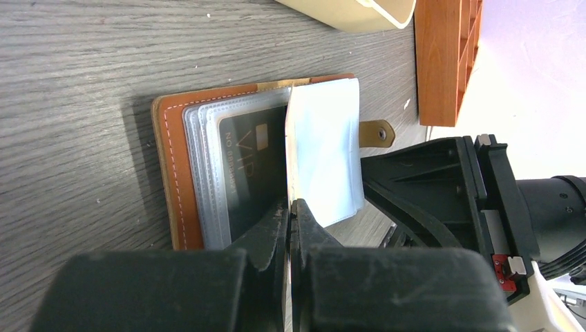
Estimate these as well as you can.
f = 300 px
Question: So how far away from us is the spot at column 316, row 209 in this picture?
A) 35.9 cm
B) 68.4 cm
C) 18.8 cm
D) 9.9 cm
Answer: C

Question: What distance separates the spot at column 280, row 81 from the camera?
A) 14.8 cm
B) 27.5 cm
Answer: A

Question: Identify whichever of the spot at column 34, row 187 and the spot at column 462, row 192 lies farther from the camera.
A) the spot at column 462, row 192
B) the spot at column 34, row 187
Answer: A

Question: What's the range from the camera to the spot at column 204, row 232?
A) 18.3 cm
B) 29.0 cm
C) 11.6 cm
Answer: C

